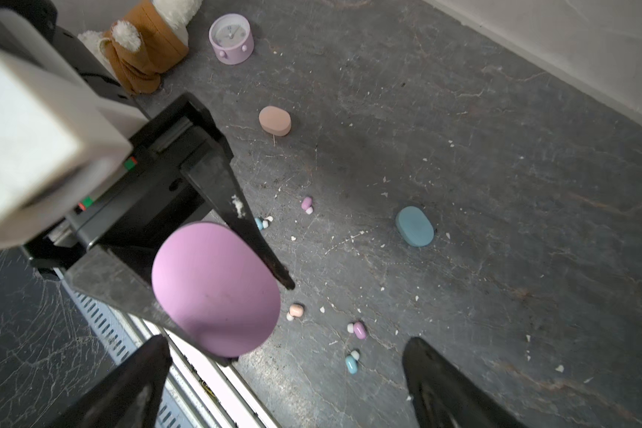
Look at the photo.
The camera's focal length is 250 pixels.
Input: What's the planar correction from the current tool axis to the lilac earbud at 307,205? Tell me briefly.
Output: It's 0.037 metres right and 0.099 metres down.
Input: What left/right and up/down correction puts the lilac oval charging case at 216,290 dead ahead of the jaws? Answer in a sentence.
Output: Aligning the claw with the lilac oval charging case at 216,290 in the gripper frame takes 0.028 metres left and 0.011 metres up.
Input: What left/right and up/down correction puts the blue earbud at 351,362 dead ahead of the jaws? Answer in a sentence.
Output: Aligning the claw with the blue earbud at 351,362 in the gripper frame takes 0.095 metres right and 0.259 metres down.
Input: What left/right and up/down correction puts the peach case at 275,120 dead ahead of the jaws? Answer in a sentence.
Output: Aligning the claw with the peach case at 275,120 in the gripper frame takes 0.016 metres left and 0.014 metres up.
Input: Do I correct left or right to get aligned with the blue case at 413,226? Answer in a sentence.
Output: Measured against the claw, the blue case at 413,226 lies right.
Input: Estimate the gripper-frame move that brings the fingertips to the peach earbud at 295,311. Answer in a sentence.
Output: The gripper should go 0.016 metres right, 0.217 metres down and 0.210 metres forward.
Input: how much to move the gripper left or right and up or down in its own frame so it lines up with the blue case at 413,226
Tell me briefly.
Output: Move the gripper 0.195 metres right and 0.109 metres down.
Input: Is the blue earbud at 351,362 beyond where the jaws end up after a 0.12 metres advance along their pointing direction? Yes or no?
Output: Yes.
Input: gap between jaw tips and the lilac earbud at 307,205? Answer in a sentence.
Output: The Euclidean distance from the gripper fingertips to the lilac earbud at 307,205 is 0.328 metres.
